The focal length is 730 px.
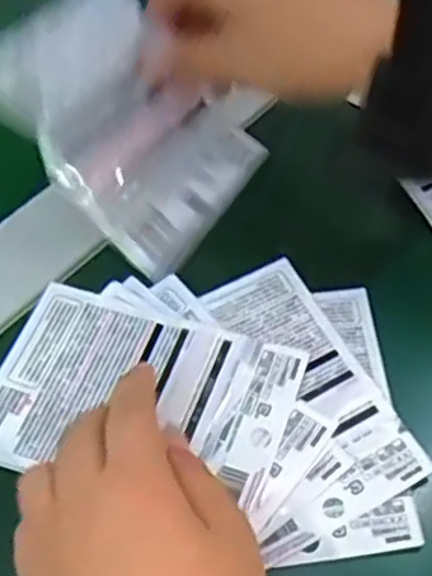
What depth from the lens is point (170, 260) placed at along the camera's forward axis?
0.385 metres

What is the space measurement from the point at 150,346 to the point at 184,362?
0.067ft

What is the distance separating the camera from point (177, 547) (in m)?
0.242

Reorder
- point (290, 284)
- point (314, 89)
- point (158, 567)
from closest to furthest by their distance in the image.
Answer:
point (158, 567) < point (314, 89) < point (290, 284)

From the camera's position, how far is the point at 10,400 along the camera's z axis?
13.90 inches

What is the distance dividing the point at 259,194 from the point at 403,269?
0.108 m

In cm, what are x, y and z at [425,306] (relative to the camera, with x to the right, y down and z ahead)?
(13.2, 1.1, 45.4)

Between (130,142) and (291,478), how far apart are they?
18.5 centimetres

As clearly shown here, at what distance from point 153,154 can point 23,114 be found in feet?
0.212

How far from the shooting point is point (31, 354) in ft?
1.200

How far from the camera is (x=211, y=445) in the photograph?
12.95 inches

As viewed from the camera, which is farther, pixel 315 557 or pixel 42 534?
pixel 315 557

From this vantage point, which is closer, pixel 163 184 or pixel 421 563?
pixel 421 563

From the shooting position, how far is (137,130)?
1.266ft

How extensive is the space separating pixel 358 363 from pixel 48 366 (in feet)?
0.494

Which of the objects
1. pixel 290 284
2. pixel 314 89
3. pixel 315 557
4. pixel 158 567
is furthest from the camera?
pixel 290 284

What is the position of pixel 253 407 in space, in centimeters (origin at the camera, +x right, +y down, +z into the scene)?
(1.7, 5.6, 33.9)

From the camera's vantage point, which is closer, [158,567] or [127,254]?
[158,567]

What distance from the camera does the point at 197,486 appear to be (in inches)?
10.70

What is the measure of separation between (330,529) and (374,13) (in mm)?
223

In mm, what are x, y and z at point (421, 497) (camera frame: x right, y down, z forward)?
(95, 97, 322)

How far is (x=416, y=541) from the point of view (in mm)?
299

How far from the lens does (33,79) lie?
0.363 meters
